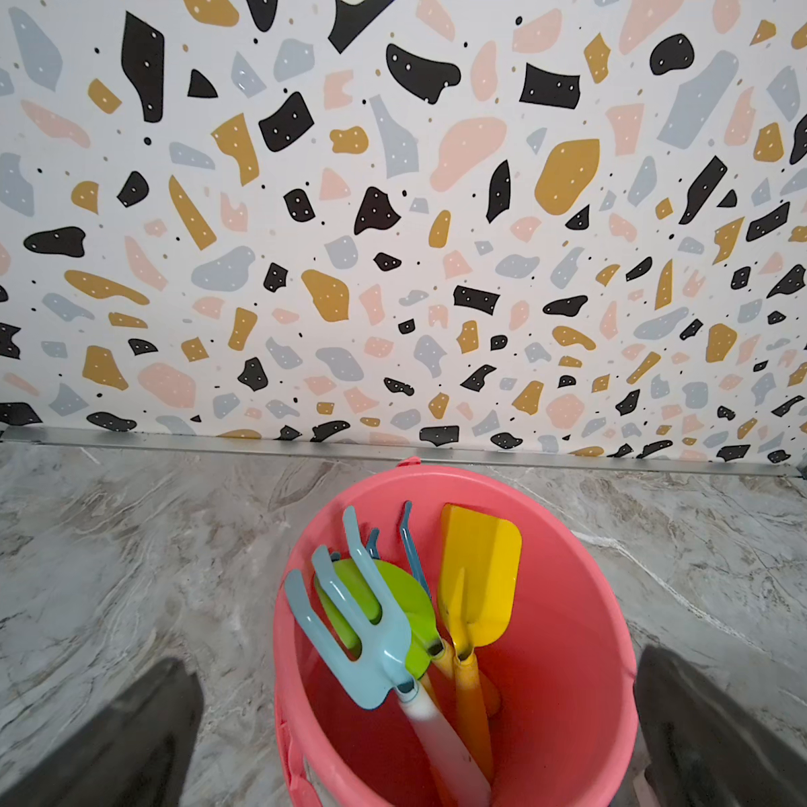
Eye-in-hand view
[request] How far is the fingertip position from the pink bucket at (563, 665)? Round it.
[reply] I estimate 0.26 m.
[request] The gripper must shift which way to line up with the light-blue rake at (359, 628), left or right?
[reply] My answer: left.
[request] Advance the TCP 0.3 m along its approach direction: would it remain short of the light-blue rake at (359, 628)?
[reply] no
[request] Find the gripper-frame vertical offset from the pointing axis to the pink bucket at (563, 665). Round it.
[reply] For the arm to point straight at the pink bucket at (563, 665), its up/down shift in the gripper's own frame is 0.20 m down.
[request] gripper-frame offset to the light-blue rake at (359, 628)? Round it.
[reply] Move 0.04 m left, 0.14 m down and 0.13 m forward.
